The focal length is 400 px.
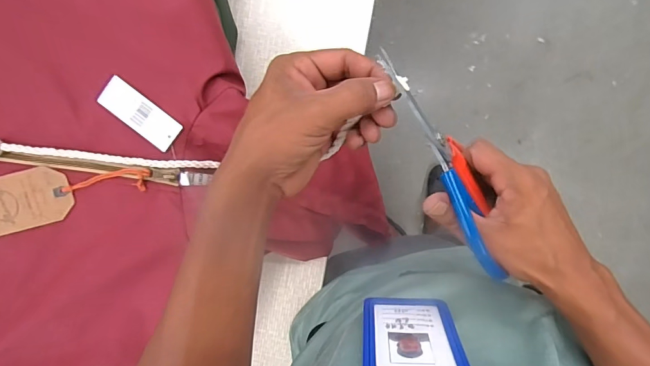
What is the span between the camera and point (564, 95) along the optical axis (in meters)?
1.181

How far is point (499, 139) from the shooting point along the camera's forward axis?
47.08 inches

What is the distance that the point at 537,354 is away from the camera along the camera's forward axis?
261 millimetres

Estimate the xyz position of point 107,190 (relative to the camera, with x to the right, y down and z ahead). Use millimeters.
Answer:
(-223, 8, 430)

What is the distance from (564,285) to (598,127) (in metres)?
1.160

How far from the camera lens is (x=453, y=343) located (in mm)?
273

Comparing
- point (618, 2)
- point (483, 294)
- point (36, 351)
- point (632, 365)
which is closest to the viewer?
point (632, 365)

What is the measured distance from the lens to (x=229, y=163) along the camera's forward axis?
0.269m

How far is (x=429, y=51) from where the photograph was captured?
1.160 meters

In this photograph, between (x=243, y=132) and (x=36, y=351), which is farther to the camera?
(x=36, y=351)

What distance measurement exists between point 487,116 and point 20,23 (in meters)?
1.110

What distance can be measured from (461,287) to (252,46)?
0.353 metres

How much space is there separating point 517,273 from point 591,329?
0.060 m

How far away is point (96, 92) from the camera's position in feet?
1.362

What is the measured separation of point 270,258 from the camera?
50.3 cm

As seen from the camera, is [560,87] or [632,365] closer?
[632,365]

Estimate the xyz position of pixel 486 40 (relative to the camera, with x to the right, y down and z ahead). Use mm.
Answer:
(482, -422, 1183)

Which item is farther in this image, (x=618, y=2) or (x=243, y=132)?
(x=618, y=2)

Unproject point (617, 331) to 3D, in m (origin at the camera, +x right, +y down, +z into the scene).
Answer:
(0.199, 0.101, 0.257)

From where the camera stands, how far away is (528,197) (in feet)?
0.928

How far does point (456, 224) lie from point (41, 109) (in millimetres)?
417

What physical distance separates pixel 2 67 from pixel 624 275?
4.935 feet

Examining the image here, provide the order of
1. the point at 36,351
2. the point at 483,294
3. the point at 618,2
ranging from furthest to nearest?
the point at 618,2
the point at 36,351
the point at 483,294
